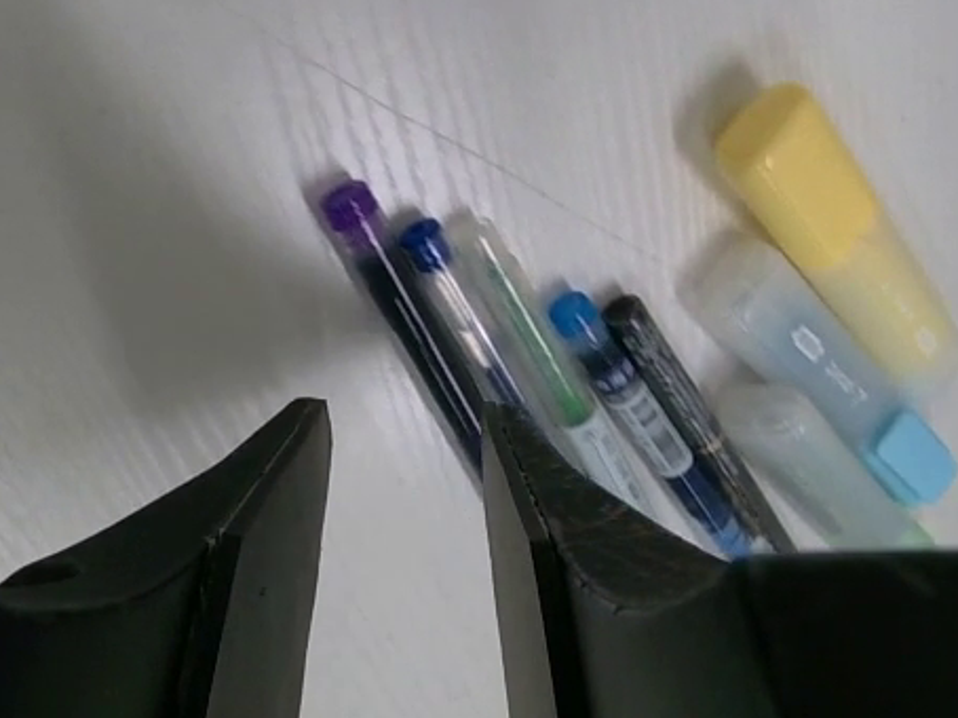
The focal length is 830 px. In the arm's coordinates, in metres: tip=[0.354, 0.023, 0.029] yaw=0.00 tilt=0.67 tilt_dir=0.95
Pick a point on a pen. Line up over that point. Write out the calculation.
Pen: pixel (627, 317)
Spot straight below the gripper: (365, 379)
Gap right in the image ≈ 0.058 m
Gap up in the image ≈ 0.006 m
Image right, in the arm's axes = (cos(yaw), sin(yaw)) = (cos(0.00), sin(0.00)) = (1.000, 0.000)
Image up, in the arm's axes = (-sin(yaw), cos(yaw)) = (0.000, 1.000)
Move = gap right × image right + gap up × image up = 0.058 × (1.000, 0.000) + 0.006 × (0.000, 1.000) = (0.058, 0.006) m
Goal = tip + move = (0.354, 0.023) + (0.058, 0.006) = (0.412, 0.029) m
Length of the move = √(0.058² + 0.006²) = 0.058 m
Lined up to begin with (within 0.02 m)? 0.058 ≥ 0.02, so no
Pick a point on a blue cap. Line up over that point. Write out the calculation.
Blue cap: pixel (908, 459)
Spot straight below the gripper: (365, 379)
Gap right in the image ≈ 0.151 m
Gap up in the image ≈ -0.047 m
Image right, in the arm's axes = (cos(yaw), sin(yaw)) = (cos(0.00), sin(0.00)) = (1.000, 0.000)
Image up, in the arm's axes = (-sin(yaw), cos(yaw)) = (0.000, 1.000)
Move = gap right × image right + gap up × image up = 0.151 × (1.000, 0.000) + (-0.047) × (0.000, 1.000) = (0.151, -0.047) m
Goal = tip + move = (0.354, 0.023) + (0.151, -0.047) = (0.505, -0.024) m
Length of the move = √(0.151² + (-0.047)²) = 0.158 m
Lined up to begin with (within 0.02 m)? 0.158 ≥ 0.02, so no
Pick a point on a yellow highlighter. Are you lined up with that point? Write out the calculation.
Yellow highlighter: pixel (781, 157)
Spot straight below the gripper: (365, 379)
Gap right in the image ≈ 0.085 m
Gap up in the image ≈ 0.041 m
Image right, in the arm's axes = (cos(yaw), sin(yaw)) = (cos(0.00), sin(0.00)) = (1.000, 0.000)
Image up, in the arm's axes = (-sin(yaw), cos(yaw)) = (0.000, 1.000)
Move = gap right × image right + gap up × image up = 0.085 × (1.000, 0.000) + 0.041 × (0.000, 1.000) = (0.085, 0.041) m
Goal = tip + move = (0.354, 0.023) + (0.085, 0.041) = (0.439, 0.064) m
Length of the move = √(0.085² + 0.041²) = 0.094 m
Lined up (within 0.02 m)? 0.094 ≥ 0.02, so no
